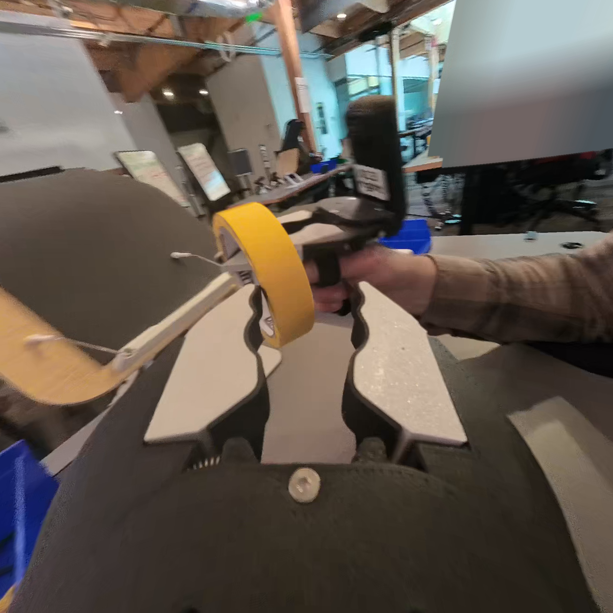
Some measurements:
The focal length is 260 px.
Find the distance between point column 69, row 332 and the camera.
29.2 cm.
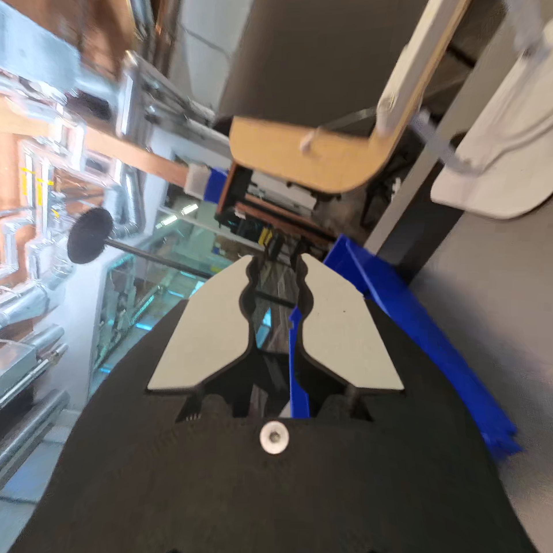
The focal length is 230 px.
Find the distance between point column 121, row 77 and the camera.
224.4 cm.
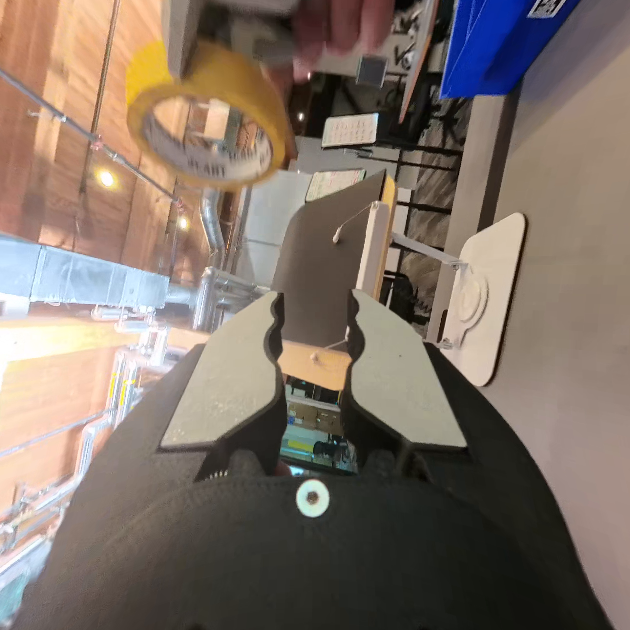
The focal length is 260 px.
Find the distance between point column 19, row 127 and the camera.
173.5 cm.
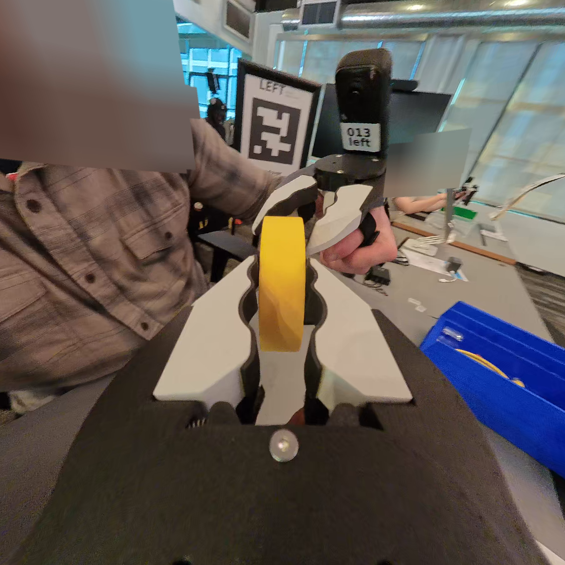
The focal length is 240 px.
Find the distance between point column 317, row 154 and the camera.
380.6 cm.
